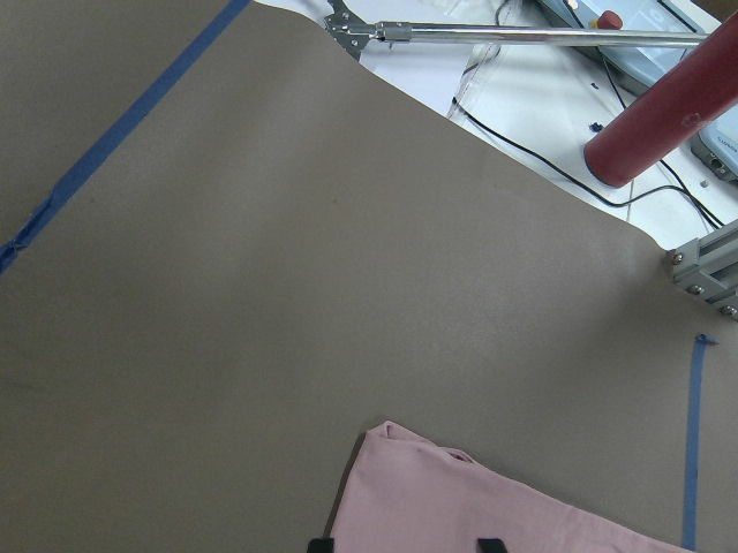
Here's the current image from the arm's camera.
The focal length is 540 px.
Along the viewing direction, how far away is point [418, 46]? 557 mm, roughly.
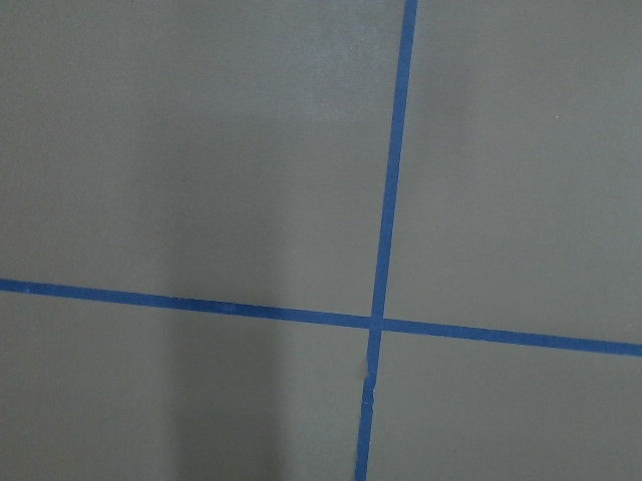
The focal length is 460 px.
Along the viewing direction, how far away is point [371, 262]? 378 mm, roughly.
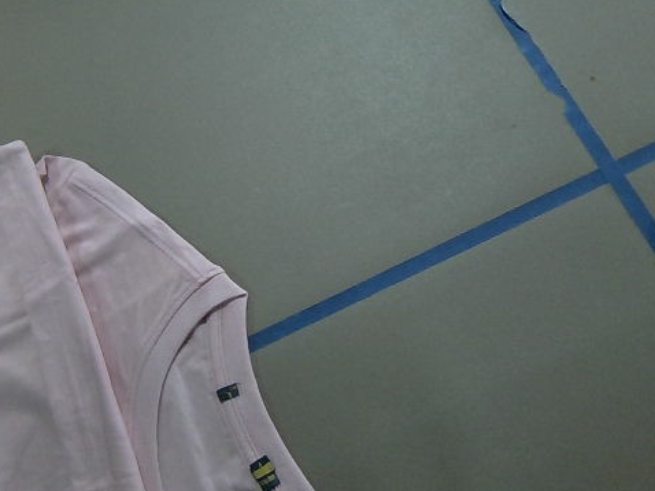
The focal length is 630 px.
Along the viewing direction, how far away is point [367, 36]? 425 mm, roughly.
